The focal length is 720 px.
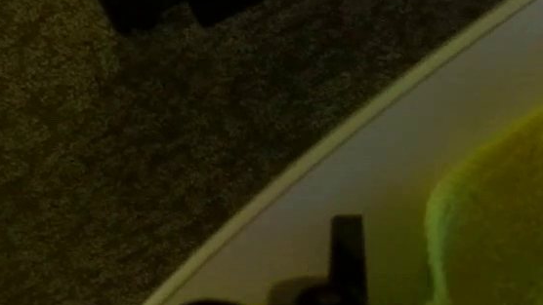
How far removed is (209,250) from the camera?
18.4 centimetres

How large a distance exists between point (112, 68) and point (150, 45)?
0.06 metres

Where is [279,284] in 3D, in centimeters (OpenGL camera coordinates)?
(0.2, -3.3, -18.2)

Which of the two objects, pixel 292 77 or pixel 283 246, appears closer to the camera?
pixel 283 246

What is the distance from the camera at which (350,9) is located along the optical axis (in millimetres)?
930

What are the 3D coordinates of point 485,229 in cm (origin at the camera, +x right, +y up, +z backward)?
(5.0, -1.8, -16.4)

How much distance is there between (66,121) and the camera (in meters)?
1.00

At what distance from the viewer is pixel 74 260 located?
102.7cm

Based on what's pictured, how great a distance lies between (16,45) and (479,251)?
0.92m

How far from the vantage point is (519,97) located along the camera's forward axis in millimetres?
168

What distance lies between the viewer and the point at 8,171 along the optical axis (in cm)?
101.6

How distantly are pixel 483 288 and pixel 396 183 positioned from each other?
0.108 ft

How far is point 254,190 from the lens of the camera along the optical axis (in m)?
0.98

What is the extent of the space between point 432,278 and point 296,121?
0.80 metres

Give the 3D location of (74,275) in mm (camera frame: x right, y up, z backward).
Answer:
(-271, -172, -1031)

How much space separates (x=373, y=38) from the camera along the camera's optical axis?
93.2 centimetres

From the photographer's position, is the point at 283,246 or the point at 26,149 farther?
the point at 26,149

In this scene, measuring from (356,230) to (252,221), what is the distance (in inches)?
1.45

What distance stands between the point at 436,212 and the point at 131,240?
0.89 m

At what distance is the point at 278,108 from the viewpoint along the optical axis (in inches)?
37.87
